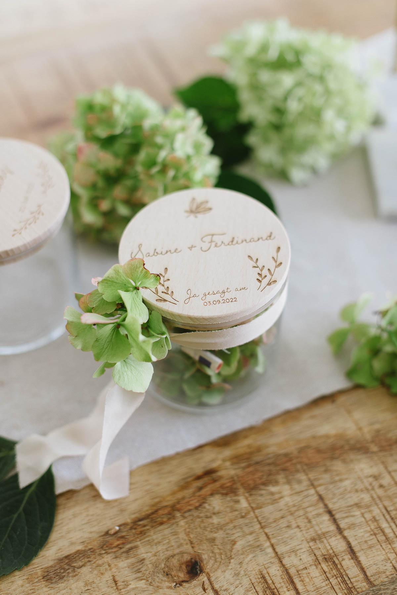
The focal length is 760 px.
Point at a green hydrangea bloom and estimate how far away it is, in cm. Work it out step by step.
Position in the image: (130, 157)
Endpoints: (70, 185), (202, 122)
Span in the image = √((202 − 70)² + (185 − 122)²) = 146 px
True span ≈ 10.5 cm
Depth = focal length × true span ÷ span in the image = 760 × 10.5 ÷ 146 = 54.7 cm
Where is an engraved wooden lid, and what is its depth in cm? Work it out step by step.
Position in the image: (209, 256)
Endpoints: (122, 237), (287, 273)
Span in the image = √((287 − 122)² + (273 − 237)²) = 169 px
True span ≈ 9.9 cm
Depth = focal length × true span ÷ span in the image = 760 × 9.9 ÷ 169 = 44.5 cm
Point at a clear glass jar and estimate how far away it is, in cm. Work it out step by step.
Position in the image: (210, 384)
Endpoints: (150, 394), (272, 357)
Span in the image = √((272 − 150)² + (394 − 357)²) = 127 px
True span ≈ 8.2 cm
Depth = focal length × true span ÷ span in the image = 760 × 8.2 ÷ 127 = 49.1 cm
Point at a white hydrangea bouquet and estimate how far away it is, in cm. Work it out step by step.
Position in the image: (286, 99)
Endpoints: (178, 90), (373, 114)
Span in the image = √((373 − 178)² + (114 − 90)²) = 196 px
True span ≈ 15.8 cm
Depth = focal length × true span ÷ span in the image = 760 × 15.8 ÷ 196 = 61.3 cm
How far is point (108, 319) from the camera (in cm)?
40.4
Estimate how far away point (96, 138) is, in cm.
54.3
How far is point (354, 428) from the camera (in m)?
0.494
